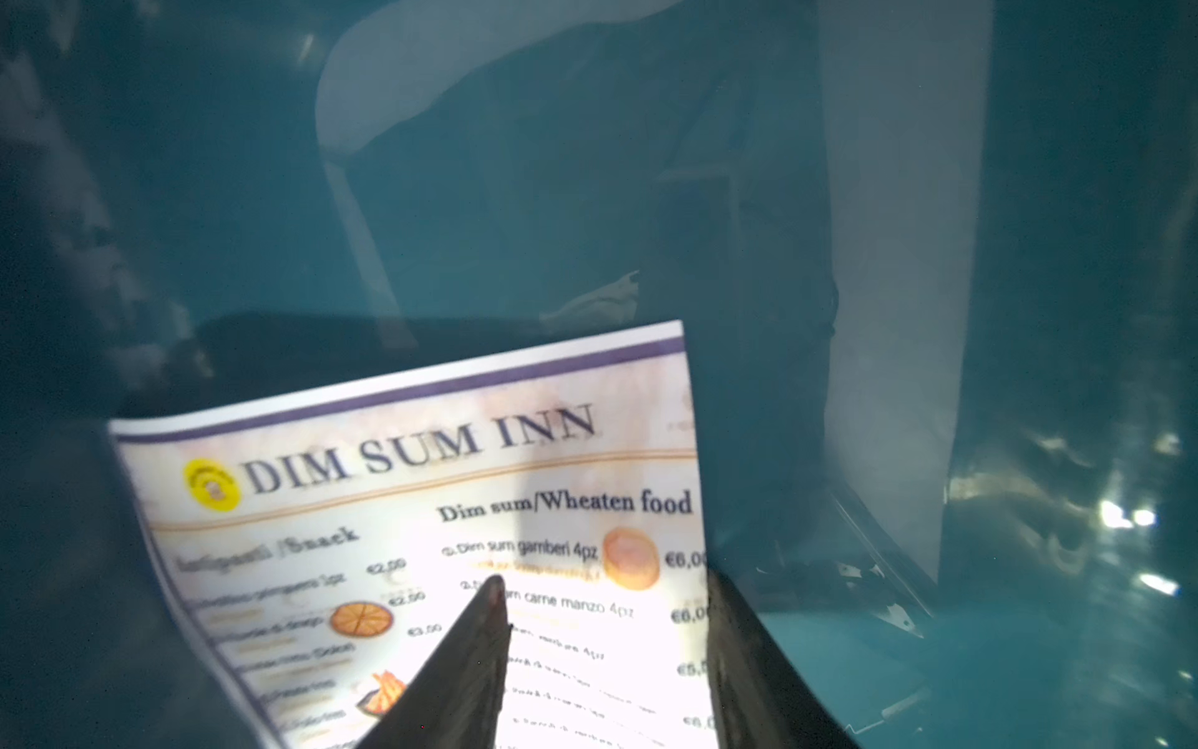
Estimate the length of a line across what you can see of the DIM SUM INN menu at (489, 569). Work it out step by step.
Real size ~ 13.1 cm
Edges: (179, 625), (703, 532)
Size in the image = sqrt((703 - 179)**2 + (625 - 532)**2) = 532 px
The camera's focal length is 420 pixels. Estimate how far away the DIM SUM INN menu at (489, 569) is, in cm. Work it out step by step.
Depth = focal length * real size / size in the image = 420 * 13.1 / 532 = 10.3 cm
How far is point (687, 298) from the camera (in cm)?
7.8
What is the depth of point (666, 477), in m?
0.087
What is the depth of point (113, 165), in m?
0.076
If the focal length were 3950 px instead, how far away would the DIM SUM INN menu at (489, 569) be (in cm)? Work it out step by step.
Depth = focal length * real size / size in the image = 3950 * 13.1 / 532 = 97.3 cm
